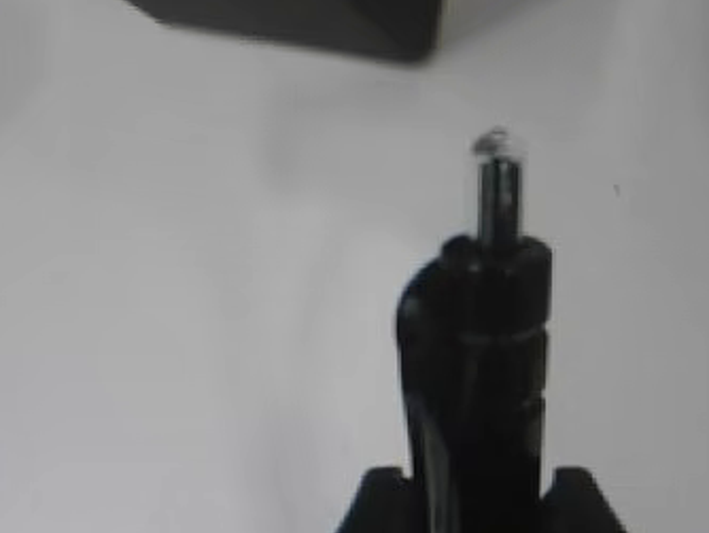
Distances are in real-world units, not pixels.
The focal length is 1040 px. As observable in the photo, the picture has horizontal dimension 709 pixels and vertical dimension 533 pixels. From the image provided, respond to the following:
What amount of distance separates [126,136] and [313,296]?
0.07 metres

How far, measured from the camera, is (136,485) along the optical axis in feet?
0.87

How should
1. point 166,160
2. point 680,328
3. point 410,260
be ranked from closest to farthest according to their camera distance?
point 680,328 < point 410,260 < point 166,160

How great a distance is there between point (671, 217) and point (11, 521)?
0.593ft

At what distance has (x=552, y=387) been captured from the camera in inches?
9.16

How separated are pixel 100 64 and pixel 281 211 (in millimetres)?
64

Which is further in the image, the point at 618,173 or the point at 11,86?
the point at 11,86

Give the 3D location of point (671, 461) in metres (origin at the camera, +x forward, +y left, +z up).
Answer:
(0.222, -0.069, -0.043)

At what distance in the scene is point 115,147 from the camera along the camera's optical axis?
277 mm

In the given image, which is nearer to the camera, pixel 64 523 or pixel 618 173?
pixel 618 173

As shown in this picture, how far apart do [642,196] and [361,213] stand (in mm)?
67

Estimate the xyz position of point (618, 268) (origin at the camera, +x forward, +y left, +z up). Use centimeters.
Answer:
(23.0, -6.0, 0.0)

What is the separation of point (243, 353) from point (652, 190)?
10.6 cm

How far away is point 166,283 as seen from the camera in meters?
0.27

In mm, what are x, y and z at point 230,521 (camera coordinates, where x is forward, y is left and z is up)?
(256, 30, -61)

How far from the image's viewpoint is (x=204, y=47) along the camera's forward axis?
27.0 cm

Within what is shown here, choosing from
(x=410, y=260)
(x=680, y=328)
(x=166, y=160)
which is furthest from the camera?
(x=166, y=160)

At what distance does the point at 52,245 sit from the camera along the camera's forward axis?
280 mm

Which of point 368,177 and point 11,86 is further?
point 11,86

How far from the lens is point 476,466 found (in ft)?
0.34

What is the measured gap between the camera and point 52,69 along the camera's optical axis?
285 mm

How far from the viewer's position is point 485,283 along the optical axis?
100 mm

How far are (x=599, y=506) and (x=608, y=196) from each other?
0.14 m
